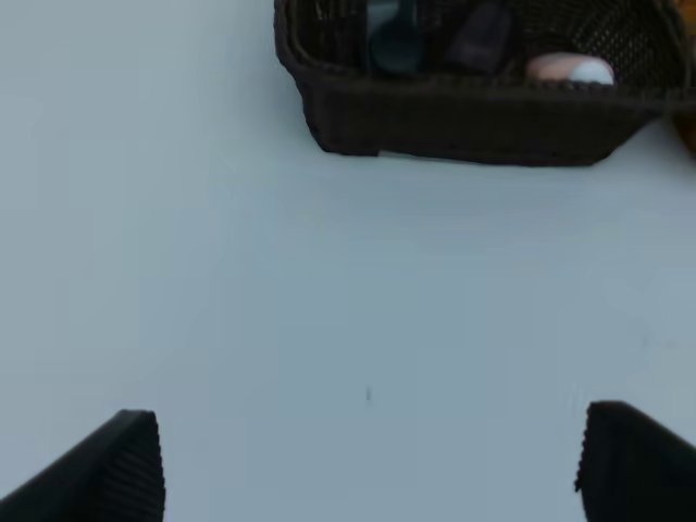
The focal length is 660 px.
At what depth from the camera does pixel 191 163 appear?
0.48 metres

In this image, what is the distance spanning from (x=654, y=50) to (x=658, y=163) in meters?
0.09

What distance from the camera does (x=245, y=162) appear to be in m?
0.48

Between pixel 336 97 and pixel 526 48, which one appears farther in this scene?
pixel 526 48

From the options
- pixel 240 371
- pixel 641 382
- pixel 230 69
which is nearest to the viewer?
pixel 240 371

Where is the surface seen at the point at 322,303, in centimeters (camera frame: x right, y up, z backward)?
(-2.1, -2.6, -43.2)

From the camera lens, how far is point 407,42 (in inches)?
15.91

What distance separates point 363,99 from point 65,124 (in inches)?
8.63

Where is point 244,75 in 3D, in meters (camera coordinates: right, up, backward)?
(-0.088, 0.151, -0.530)

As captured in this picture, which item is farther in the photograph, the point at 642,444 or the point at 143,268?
the point at 143,268

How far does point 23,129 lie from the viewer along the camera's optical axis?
18.53 inches

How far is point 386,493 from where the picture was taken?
1.225ft

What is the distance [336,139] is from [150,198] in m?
0.14

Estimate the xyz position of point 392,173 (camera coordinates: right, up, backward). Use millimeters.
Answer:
(29, 69, -500)

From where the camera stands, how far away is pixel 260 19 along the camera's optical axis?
56.7 centimetres

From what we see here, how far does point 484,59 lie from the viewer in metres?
0.49

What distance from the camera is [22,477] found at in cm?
35.3

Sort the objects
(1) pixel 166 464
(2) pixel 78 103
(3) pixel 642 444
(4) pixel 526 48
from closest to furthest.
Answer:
1. (3) pixel 642 444
2. (1) pixel 166 464
3. (2) pixel 78 103
4. (4) pixel 526 48

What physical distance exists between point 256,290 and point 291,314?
2.9cm

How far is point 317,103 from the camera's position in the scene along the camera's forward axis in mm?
442

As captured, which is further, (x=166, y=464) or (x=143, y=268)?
(x=143, y=268)

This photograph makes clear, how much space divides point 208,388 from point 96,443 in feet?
0.96

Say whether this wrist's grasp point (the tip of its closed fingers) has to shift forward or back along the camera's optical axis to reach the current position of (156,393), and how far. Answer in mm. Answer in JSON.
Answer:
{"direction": "forward", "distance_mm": 261}

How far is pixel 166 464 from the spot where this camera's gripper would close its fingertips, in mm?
275

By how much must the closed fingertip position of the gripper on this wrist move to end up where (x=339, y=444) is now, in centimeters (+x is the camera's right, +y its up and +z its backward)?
(-1.2, -7.4, -26.1)

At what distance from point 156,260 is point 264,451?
145 mm

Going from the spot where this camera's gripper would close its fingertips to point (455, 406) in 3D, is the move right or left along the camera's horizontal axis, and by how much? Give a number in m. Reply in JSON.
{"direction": "right", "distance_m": 0.059}
